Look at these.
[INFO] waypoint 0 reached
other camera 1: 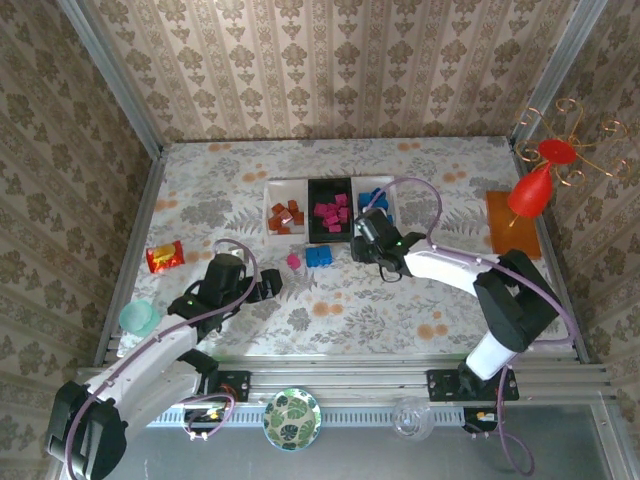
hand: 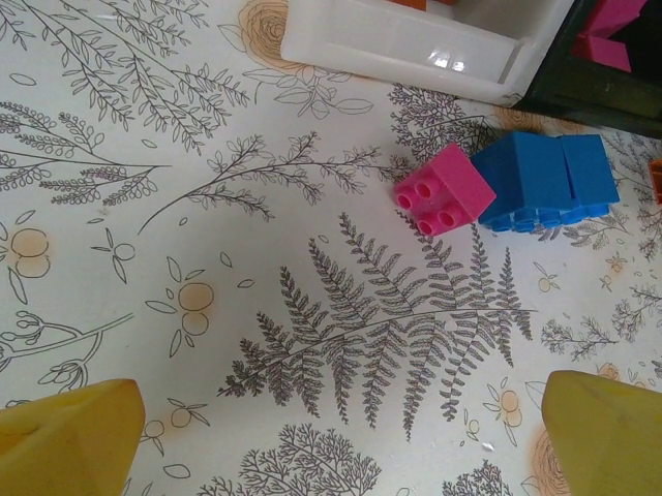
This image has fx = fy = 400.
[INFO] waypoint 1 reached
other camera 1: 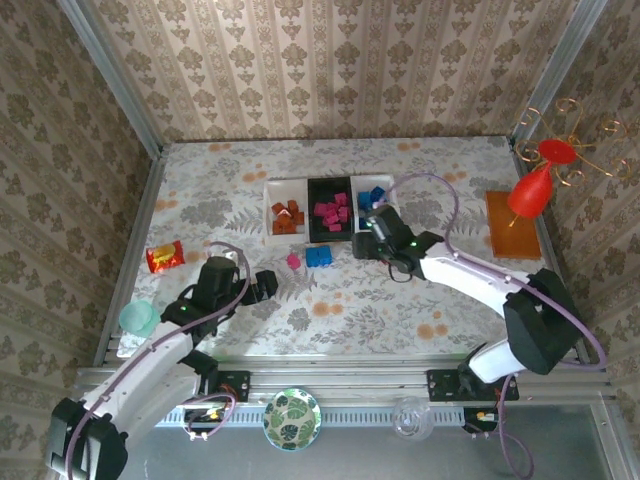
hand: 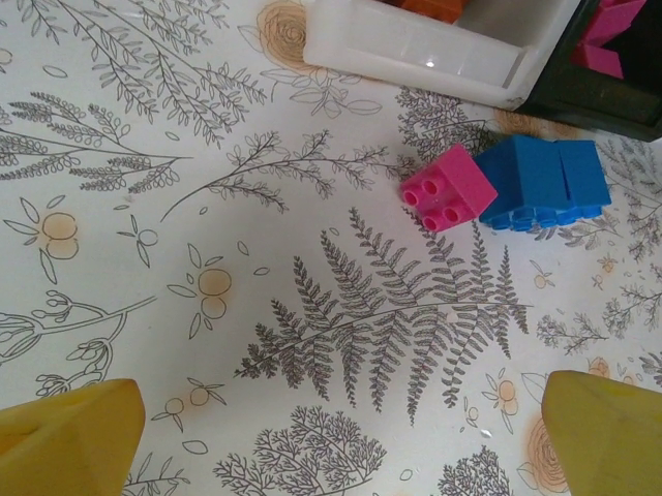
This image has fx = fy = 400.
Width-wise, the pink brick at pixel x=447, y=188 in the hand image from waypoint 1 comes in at 36 mm.
